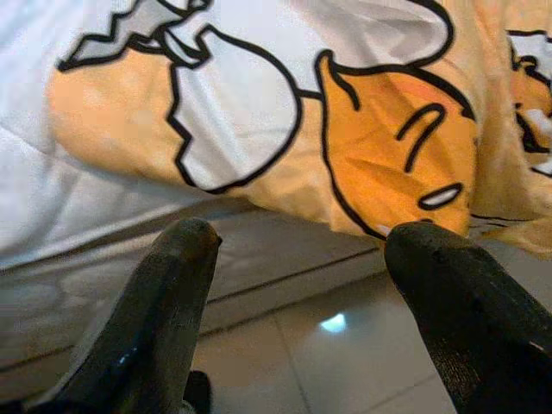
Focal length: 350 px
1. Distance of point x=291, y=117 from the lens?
244 millimeters
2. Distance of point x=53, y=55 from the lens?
232 millimeters
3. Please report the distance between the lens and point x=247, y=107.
239 millimeters
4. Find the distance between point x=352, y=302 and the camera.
787 millimeters
